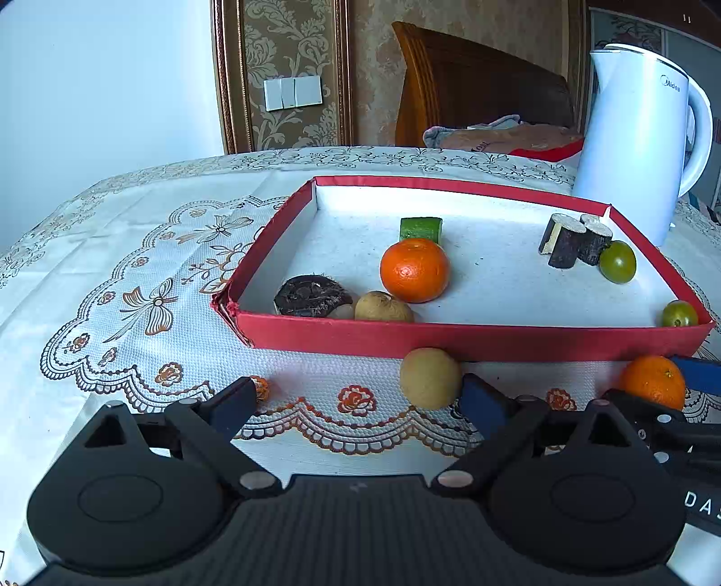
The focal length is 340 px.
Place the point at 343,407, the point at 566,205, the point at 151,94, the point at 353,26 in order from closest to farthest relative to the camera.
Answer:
the point at 343,407, the point at 566,205, the point at 151,94, the point at 353,26

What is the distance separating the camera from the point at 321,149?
1.797 ft

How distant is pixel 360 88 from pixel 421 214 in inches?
35.92

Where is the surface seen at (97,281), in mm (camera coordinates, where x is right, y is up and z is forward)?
(-240, 18, 244)

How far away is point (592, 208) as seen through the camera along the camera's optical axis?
28.2cm

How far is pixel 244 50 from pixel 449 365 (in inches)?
35.31

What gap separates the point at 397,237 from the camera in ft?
0.908

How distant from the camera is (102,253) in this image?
11.29 inches

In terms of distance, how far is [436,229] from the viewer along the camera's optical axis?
0.226 m

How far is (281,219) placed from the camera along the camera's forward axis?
248mm

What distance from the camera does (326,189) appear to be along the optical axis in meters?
0.308

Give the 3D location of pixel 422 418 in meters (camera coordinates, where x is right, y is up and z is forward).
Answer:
(0.030, -0.055, 0.148)

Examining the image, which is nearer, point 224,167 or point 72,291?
point 72,291

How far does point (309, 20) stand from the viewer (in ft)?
2.298

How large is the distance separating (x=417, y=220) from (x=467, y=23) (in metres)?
1.522

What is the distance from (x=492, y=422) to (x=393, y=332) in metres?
0.066

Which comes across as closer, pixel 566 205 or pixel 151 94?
pixel 566 205

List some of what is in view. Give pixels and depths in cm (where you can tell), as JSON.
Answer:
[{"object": "red tray", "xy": [451, 338], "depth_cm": 15.5}, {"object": "dark round fruit", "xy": [313, 295], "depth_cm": 18.0}, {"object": "chair", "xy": [473, 86], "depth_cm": 113.3}, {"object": "tan longan", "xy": [431, 377], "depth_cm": 13.9}, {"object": "white kettle", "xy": [640, 144]}]
